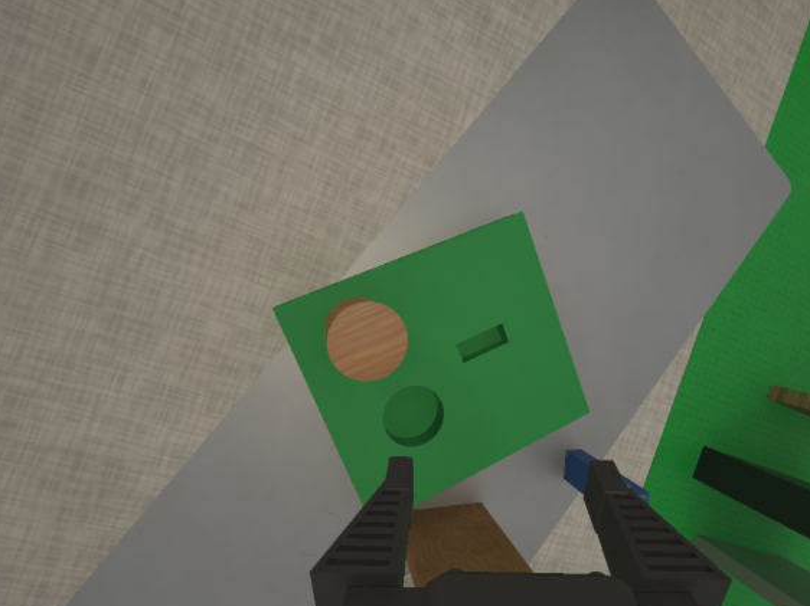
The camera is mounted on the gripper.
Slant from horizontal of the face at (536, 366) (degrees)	0
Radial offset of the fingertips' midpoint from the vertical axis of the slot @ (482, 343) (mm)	53
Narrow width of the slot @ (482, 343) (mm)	14
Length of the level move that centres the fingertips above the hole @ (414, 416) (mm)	17
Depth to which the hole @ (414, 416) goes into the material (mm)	17
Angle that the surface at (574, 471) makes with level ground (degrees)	90
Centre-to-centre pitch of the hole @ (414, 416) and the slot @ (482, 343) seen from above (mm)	66
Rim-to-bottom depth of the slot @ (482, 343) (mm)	12
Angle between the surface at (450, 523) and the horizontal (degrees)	90
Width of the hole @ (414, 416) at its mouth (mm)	41
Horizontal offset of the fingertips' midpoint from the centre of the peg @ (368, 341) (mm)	57
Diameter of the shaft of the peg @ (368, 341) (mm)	39
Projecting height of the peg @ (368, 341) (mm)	58
